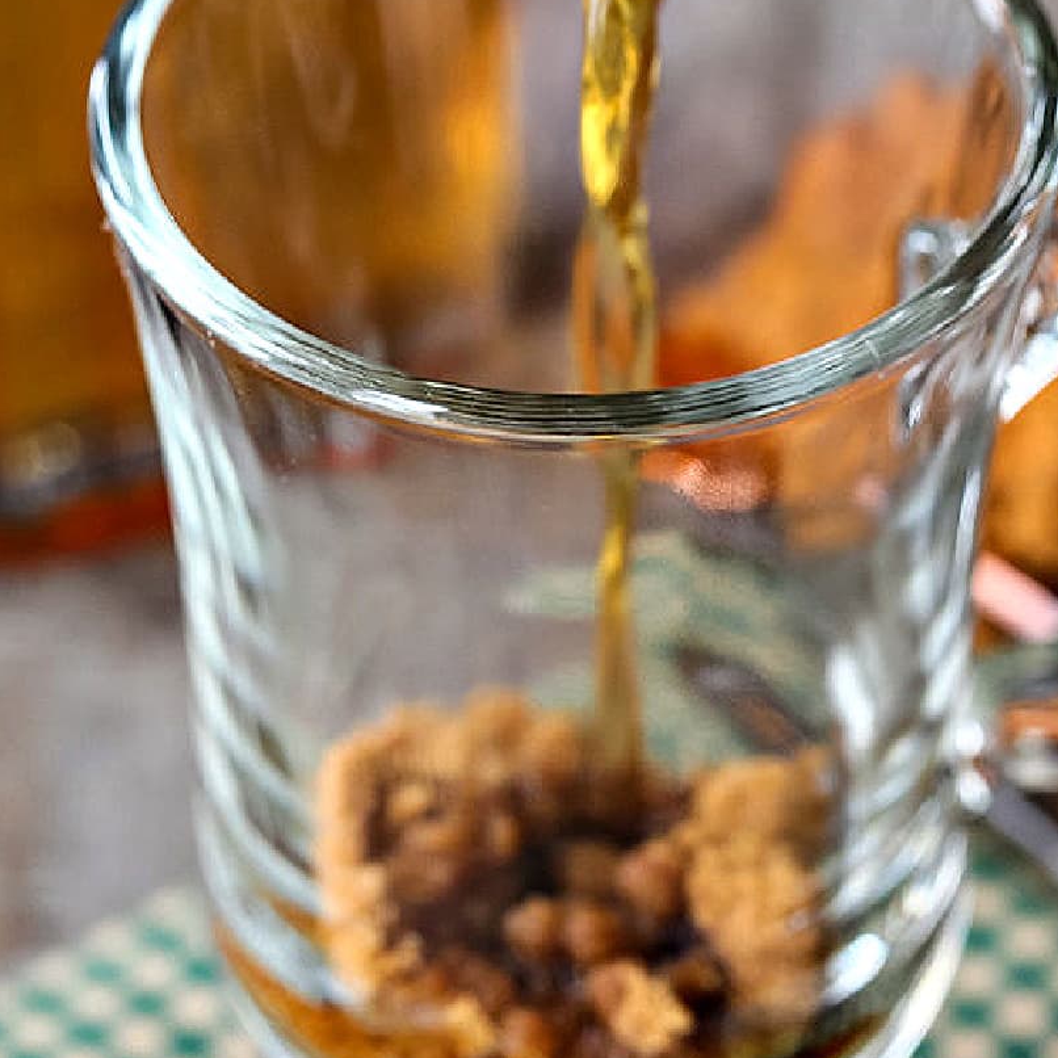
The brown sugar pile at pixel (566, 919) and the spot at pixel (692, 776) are 1.7 cm apart.
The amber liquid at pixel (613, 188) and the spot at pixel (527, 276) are 15.1 cm apart.
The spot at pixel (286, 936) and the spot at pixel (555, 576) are 4.0 cm apart.
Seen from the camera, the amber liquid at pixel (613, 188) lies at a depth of 36.5 cm.
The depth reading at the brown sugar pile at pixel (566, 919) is 37.1 cm.
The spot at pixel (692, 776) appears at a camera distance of 38.0 cm.
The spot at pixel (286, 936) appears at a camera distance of 37.8 cm.
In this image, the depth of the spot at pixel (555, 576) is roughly 36.6 cm.
